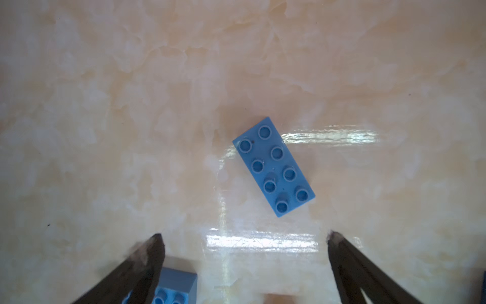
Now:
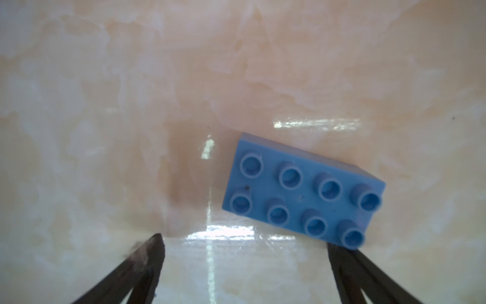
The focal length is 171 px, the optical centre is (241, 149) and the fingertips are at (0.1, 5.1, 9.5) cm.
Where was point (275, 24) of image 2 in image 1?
[287, 42]
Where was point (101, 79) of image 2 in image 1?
[180, 82]
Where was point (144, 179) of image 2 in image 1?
[203, 145]
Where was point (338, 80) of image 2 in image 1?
[329, 74]
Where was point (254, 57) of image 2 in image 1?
[275, 63]
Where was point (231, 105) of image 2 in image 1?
[261, 93]
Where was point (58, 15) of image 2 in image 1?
[158, 46]
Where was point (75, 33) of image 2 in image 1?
[167, 56]
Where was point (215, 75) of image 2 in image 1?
[250, 76]
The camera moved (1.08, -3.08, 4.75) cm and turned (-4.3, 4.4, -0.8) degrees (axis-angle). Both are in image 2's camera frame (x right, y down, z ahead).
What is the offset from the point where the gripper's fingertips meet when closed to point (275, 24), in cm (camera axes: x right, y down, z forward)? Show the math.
In image 1: (287, 42)
Lens distortion: small
Without the rotation = (287, 42) rotated by (4.3, -4.4, 0.8) degrees = (277, 26)
Disparity in x = 277 - 275 = 2 px, too small to triangulate
Depth by eye ≈ 8.0 cm
Right of the camera ≈ 1.6 cm
Down from the camera ≈ -5.5 cm
From the fingertips = (right, down, depth) - fingertips = (1.6, -5.5, 8.0) - (0.1, 5.1, 9.5) = (1.5, -10.6, -1.5) cm
Would the fingertips close on that exact spot? no
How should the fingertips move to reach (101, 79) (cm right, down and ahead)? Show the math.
In image 1: (180, 82)
Lens distortion: small
Without the rotation = (180, 82) rotated by (4.3, -4.4, 0.8) degrees = (163, 63)
Disparity in x = 163 - 101 = 62 px
Pixels from centre = 163 - 241 = -78 px
Depth = (focal length * move right - pixels from centre * move ahead) / disparity = (171 * 1.08 - (-78) * 4.75) / 62 = (184.68 - (-370.5)) / 62 = 555.18 / 62 = 9.0 cm
Right of the camera ≈ -7.4 cm
Down from the camera ≈ -3.4 cm
From the fingertips = (right, down, depth) - fingertips = (-7.4, -3.4, 9.0) - (0.1, 5.1, 9.5) = (-7.5, -8.5, -0.5) cm
Would the fingertips close on that exact spot? no
